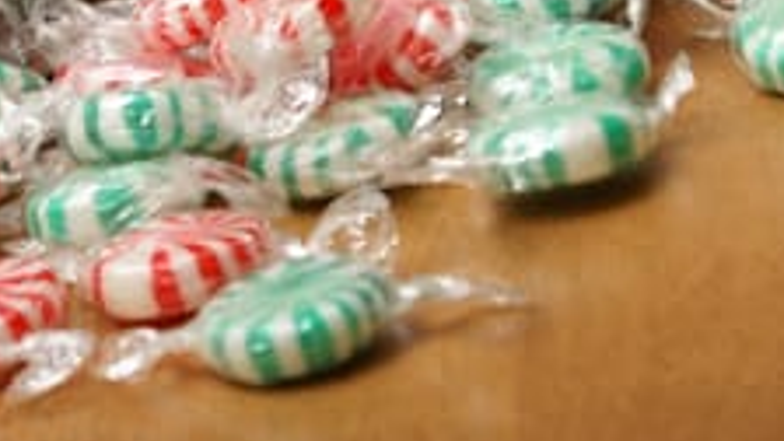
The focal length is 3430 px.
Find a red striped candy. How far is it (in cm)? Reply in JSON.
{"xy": [176, 264], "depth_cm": 43.5}
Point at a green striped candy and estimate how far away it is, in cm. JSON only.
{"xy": [561, 145], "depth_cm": 44.0}
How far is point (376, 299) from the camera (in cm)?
41.9
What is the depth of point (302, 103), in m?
0.468
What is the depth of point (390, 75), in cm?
48.3
